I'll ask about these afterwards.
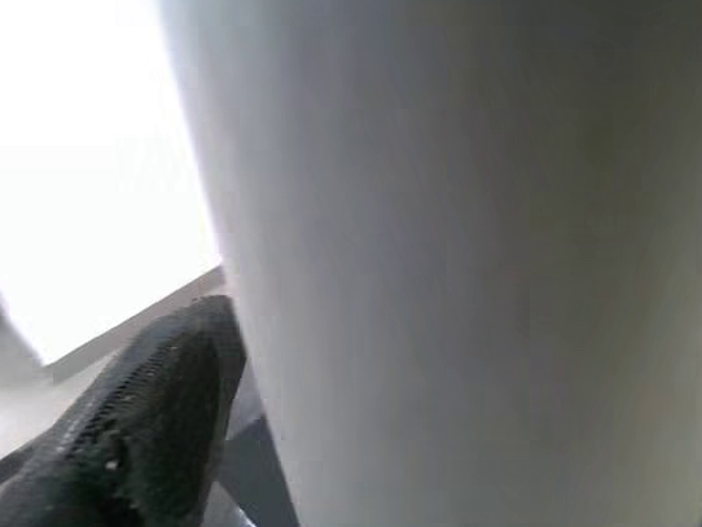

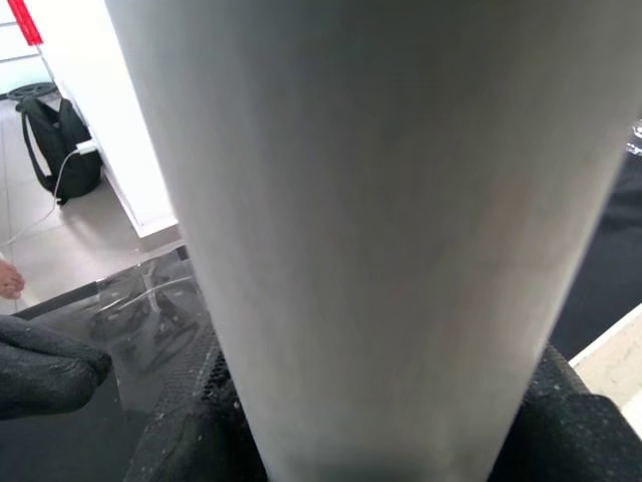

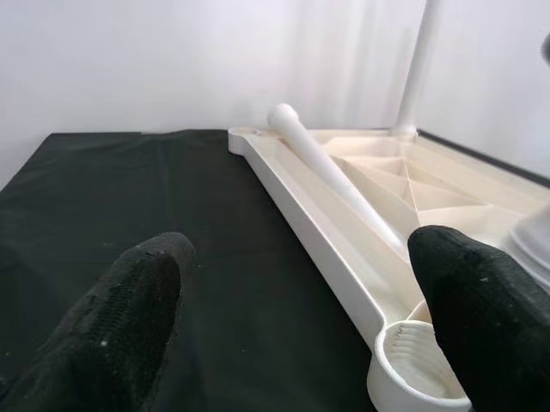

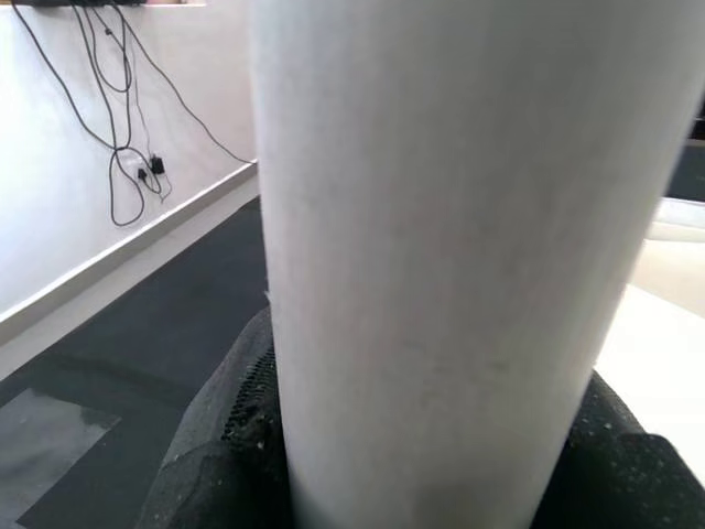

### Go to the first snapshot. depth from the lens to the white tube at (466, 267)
Around 41 mm.

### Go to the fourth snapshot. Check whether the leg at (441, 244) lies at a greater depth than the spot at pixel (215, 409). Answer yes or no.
No.

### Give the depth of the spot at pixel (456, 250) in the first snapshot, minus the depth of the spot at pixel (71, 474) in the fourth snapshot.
-130 mm.

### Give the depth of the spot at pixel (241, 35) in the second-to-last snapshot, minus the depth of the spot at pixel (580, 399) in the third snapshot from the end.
588 mm.

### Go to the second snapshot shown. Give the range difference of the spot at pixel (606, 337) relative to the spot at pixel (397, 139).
Around 128 mm.

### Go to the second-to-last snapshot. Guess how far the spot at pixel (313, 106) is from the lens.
Around 756 mm.

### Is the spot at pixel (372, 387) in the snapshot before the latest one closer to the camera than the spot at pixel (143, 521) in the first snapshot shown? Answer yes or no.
No.

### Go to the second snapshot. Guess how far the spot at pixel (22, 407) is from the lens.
Around 153 mm.

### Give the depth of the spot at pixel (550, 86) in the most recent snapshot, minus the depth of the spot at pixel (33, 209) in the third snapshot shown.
-326 mm.

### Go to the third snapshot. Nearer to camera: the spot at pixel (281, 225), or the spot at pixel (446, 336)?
The spot at pixel (446, 336).

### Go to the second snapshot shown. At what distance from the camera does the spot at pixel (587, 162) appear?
Around 43 mm.

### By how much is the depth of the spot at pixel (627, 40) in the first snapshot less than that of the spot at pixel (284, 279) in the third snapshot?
251 mm.

